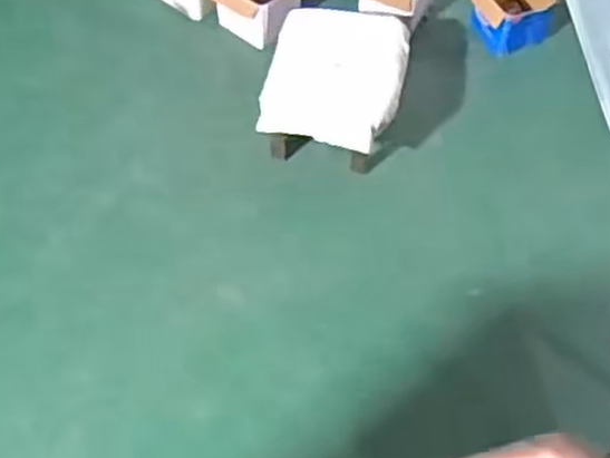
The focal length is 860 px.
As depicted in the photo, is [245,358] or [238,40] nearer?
[245,358]

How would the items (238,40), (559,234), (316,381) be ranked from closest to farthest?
(316,381)
(559,234)
(238,40)

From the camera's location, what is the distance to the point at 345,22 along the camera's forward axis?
1.600 metres

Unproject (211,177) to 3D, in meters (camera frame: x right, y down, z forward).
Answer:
(-0.180, -0.099, 1.665)

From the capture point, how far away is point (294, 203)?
161.1 cm

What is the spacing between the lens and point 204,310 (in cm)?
154.6

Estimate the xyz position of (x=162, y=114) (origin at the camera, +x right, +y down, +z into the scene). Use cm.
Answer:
(-28.5, -23.0, 173.7)

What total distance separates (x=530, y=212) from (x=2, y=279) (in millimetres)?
973

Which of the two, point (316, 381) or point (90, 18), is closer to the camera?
point (316, 381)

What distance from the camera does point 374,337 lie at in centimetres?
150.1

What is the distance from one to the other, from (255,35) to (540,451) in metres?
1.555

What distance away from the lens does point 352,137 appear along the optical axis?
60.14 inches

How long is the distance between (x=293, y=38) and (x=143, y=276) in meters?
0.517

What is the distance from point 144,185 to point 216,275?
24.1 centimetres

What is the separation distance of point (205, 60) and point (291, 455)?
32.96 inches

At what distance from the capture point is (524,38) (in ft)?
5.952

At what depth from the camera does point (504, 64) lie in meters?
1.783

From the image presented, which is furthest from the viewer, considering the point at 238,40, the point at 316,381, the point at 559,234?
the point at 238,40

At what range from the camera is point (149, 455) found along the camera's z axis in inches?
55.16

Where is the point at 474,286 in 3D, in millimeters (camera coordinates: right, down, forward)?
(311, 106, 1574)

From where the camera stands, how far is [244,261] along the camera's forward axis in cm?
157.8

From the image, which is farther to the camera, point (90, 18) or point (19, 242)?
point (90, 18)

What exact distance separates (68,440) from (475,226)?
80.4cm
